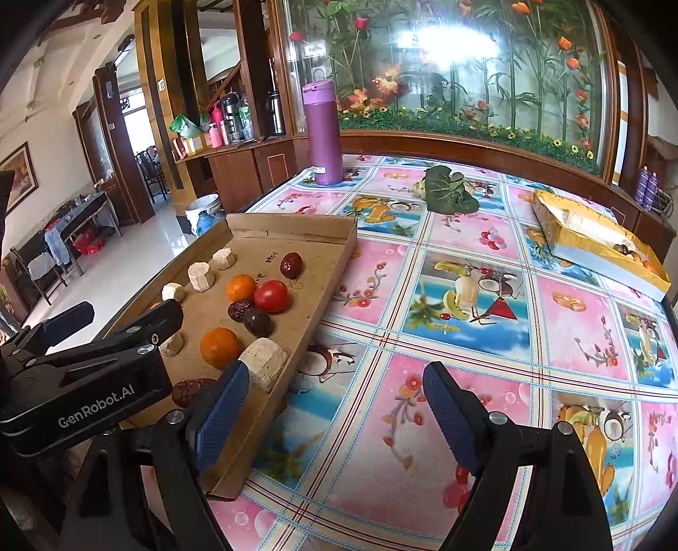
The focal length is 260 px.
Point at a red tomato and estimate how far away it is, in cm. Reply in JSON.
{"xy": [271, 295], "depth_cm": 22.8}
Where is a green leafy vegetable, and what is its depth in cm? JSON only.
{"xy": [448, 190], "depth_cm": 36.1}
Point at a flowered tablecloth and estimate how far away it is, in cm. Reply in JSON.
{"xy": [465, 296], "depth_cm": 23.7}
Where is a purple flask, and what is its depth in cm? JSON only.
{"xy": [323, 133], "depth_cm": 43.3}
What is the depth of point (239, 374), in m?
0.099
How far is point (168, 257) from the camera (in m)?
1.920
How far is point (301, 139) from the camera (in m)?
1.285
